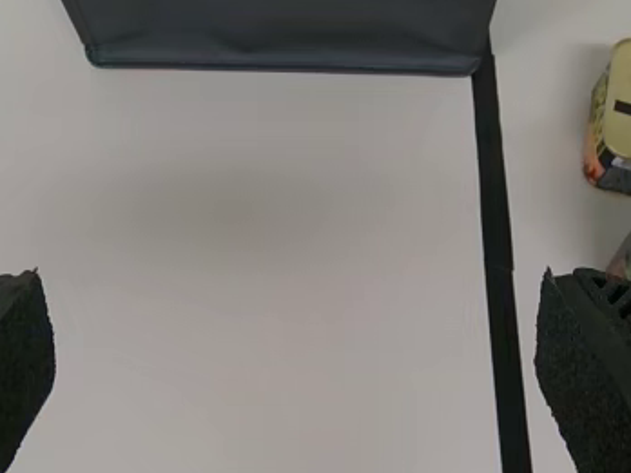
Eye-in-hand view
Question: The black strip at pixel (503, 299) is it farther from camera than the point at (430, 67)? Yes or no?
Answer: No

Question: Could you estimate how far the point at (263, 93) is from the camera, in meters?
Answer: ~0.539 m

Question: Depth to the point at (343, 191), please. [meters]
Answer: ~0.501 m

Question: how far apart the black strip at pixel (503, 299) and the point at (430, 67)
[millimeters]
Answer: ~187 mm

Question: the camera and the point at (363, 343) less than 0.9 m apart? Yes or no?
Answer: Yes

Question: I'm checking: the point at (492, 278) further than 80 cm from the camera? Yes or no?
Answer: No

